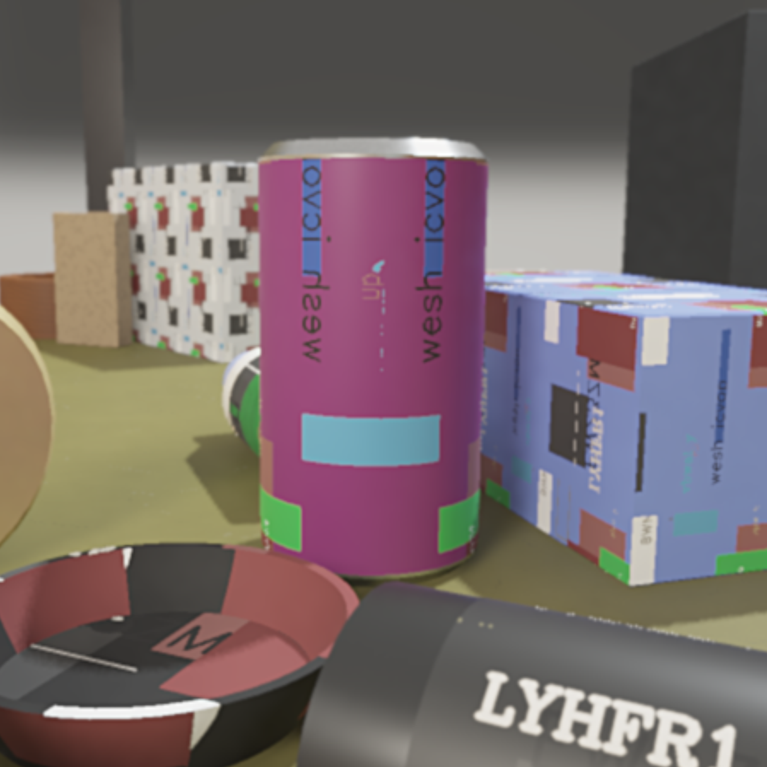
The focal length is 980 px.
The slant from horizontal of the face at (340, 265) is 90°.
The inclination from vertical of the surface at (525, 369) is 0°.
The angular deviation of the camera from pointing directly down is 80°.
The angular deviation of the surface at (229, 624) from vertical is 88°.
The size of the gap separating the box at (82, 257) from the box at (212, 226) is 9 mm.
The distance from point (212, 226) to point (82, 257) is 137 mm.
